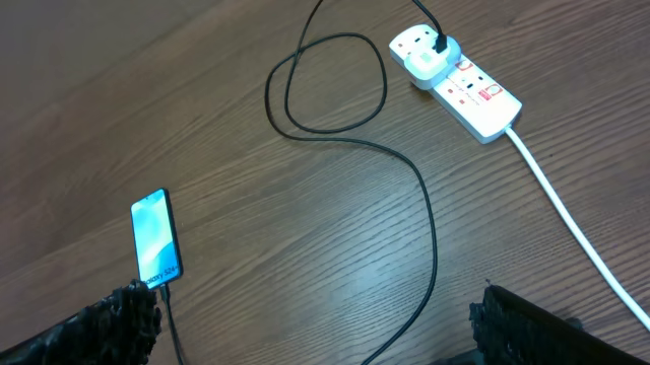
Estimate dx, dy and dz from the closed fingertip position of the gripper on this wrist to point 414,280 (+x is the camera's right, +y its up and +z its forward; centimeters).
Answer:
(11.3, -8.6, 30.5)

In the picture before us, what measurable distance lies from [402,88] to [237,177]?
0.290 m

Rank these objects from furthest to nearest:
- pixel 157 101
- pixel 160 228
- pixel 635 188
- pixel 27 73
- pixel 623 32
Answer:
pixel 27 73 > pixel 157 101 > pixel 160 228 > pixel 623 32 > pixel 635 188

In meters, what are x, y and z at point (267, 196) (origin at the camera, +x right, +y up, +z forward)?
(-0.082, -0.023, 0.501)

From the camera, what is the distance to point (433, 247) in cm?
40.4

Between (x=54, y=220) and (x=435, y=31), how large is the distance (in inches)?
29.94

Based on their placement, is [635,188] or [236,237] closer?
[635,188]

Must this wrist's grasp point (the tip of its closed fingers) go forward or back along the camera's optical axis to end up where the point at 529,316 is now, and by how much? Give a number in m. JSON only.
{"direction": "back", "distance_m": 0.021}

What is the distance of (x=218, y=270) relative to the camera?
1.602ft

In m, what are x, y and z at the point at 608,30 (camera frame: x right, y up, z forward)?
(0.368, 0.193, 0.419)

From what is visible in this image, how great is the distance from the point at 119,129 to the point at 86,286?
302 mm

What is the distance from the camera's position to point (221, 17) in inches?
26.13

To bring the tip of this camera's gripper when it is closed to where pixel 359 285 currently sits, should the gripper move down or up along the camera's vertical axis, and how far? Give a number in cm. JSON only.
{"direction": "down", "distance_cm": 9.8}

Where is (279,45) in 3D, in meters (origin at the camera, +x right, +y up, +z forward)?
(-0.076, 0.245, 0.591)

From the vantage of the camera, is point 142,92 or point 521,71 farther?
point 142,92

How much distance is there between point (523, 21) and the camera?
1.508ft

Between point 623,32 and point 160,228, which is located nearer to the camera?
point 623,32

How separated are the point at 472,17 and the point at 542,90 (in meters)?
0.155

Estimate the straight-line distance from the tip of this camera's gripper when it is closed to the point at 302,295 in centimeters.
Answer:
36.3

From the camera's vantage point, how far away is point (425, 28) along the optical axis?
0.479m

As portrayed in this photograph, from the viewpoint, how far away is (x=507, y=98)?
40.9 cm

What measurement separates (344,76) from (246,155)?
204mm

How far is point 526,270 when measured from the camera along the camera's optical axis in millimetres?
366

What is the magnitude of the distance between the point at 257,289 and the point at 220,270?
68mm

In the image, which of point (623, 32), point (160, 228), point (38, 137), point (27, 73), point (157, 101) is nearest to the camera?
point (623, 32)

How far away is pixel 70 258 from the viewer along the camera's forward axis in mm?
589

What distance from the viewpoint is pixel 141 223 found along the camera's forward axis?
21.78 inches
